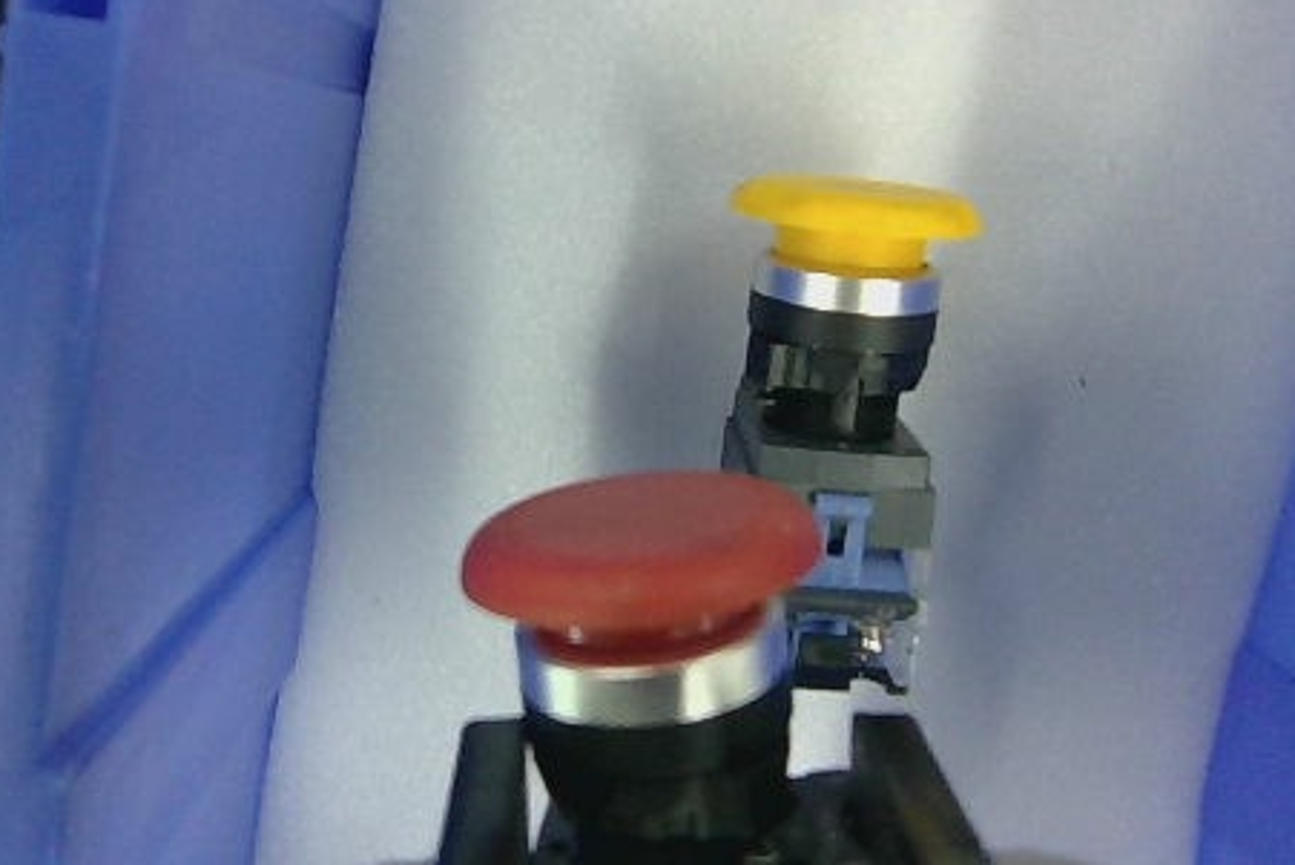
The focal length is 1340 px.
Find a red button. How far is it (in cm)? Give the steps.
Pixel: (613, 558)
Edge pixels: (462, 570), (820, 541)
Span in pixels = √((820 - 462)² + (570 - 541)²) = 359 px
True span ≈ 4.2 cm
Depth = focal length · true span / span in pixels = 1340 · 4.2 / 359 = 15.7 cm
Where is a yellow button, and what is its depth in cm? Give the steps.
Pixel: (865, 228)
Edge pixels: (771, 221), (972, 236)
Span in pixels = √((972 - 771)² + (236 - 221)²) = 202 px
True span ≈ 3.0 cm
Depth = focal length · true span / span in pixels = 1340 · 3.0 / 202 = 19.9 cm
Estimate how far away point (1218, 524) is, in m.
0.239
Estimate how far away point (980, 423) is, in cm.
23.8
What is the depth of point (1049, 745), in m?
0.244
